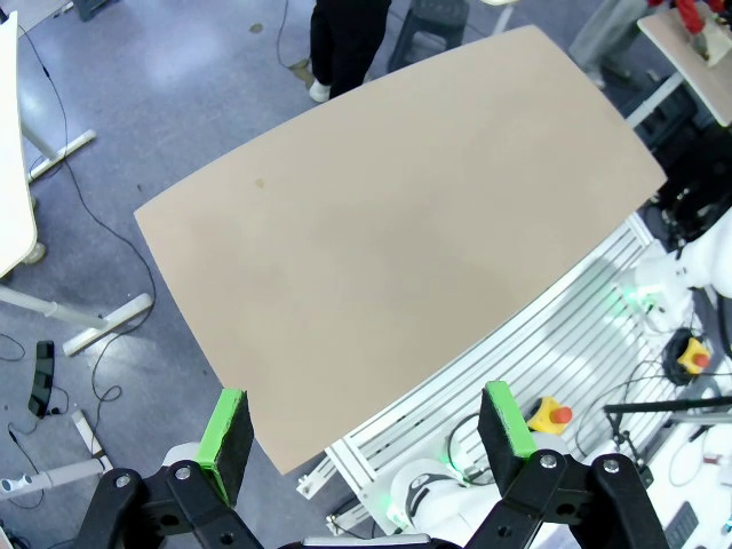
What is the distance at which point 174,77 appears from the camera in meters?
1.893

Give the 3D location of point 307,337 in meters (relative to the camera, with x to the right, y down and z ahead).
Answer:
(-0.103, 0.101, 0.739)

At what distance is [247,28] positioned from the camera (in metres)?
2.007

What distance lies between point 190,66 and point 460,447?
2.199 metres

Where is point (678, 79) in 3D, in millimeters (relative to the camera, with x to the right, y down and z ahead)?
(1413, -910, 1313)

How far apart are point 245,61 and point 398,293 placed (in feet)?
5.947

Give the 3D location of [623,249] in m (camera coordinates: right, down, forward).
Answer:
(0.721, -0.089, 0.997)

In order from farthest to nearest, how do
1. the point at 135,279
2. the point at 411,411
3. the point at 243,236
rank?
the point at 135,279 → the point at 411,411 → the point at 243,236

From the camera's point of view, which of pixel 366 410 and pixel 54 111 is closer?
pixel 366 410

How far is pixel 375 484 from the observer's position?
0.804m

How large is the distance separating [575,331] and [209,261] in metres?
0.850

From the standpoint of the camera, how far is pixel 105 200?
1.698 meters

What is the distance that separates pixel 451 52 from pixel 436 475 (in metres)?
0.981

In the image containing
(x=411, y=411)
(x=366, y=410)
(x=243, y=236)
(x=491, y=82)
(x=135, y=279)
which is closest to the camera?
(x=366, y=410)

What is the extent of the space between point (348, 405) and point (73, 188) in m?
1.880

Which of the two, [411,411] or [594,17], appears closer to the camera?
[411,411]

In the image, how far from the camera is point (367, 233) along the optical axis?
0.796 metres

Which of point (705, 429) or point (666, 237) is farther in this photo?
point (666, 237)

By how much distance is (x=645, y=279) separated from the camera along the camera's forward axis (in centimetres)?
92.6

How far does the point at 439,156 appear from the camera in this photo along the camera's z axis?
33.59 inches

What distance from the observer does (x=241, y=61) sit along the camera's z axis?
6.354 feet

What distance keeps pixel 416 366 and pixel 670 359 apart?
77.8 centimetres

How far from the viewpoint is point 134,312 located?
1.570 m
